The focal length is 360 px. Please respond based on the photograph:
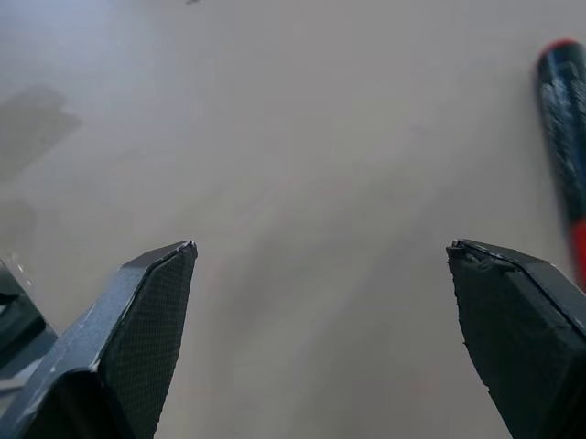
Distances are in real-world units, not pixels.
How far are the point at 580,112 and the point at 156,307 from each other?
0.165 m

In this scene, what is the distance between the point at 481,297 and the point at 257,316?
0.210ft

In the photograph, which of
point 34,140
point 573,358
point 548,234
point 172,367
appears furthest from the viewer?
point 34,140

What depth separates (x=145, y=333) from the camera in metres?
0.068

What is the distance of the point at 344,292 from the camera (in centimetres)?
12.0

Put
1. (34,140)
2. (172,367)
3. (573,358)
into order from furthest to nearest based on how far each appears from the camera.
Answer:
(34,140) → (172,367) → (573,358)

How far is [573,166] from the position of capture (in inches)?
5.15

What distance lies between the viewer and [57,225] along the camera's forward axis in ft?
0.540

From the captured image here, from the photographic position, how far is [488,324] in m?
0.079

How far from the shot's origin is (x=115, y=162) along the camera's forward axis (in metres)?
0.178

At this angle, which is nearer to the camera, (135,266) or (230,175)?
(135,266)

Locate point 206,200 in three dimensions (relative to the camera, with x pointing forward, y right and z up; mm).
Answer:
(157, -35, 8)

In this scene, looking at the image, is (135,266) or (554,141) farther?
(554,141)

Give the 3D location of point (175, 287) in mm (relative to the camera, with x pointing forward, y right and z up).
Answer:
(87, -27, -16)

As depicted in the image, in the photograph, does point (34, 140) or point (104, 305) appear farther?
point (34, 140)

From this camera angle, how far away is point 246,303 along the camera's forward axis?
11.9cm

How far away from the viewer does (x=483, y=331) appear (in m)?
0.081

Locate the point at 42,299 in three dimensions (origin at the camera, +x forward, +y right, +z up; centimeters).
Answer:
(14.6, -10.0, -3.3)

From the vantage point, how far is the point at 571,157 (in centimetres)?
13.3

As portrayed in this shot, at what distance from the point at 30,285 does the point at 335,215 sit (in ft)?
0.430

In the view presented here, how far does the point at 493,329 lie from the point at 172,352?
0.234 ft

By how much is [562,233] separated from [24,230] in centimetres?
22.3

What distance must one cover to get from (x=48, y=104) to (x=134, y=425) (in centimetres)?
21.2
